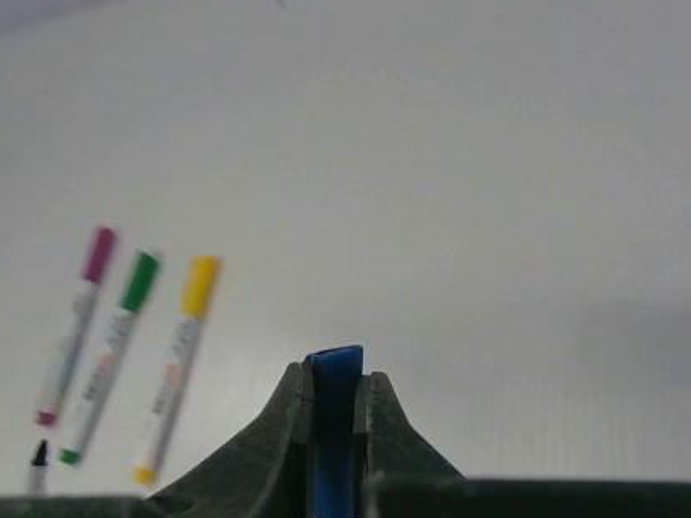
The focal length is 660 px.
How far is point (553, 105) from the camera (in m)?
0.370
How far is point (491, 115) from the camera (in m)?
0.385
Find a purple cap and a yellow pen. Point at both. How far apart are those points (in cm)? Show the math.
Purple cap: at (103, 237), depth ~ 46.3 cm
Yellow pen: at (204, 268), depth ~ 41.2 cm
Difference in the image plane ~ 8.8 cm
Depth difference = 46.3 - 41.2 = 5.1 cm
Total distance = sqrt(difference in the image plane**2 + depth difference**2) = sqrt(8.8**2 + 5.1**2) = 10.2 cm
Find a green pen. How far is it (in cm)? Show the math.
Position in the image: (145, 268)
Opposite edges: (68, 462), (150, 254)
Size in the image = sqrt((150 - 68)**2 + (462 - 254)**2) = 224 px
Real size ~ 13.8 cm
Distance from the camera = focal length * real size / size in the image = 660 * 13.8 / 224 = 40.7 cm
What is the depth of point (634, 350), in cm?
29.6
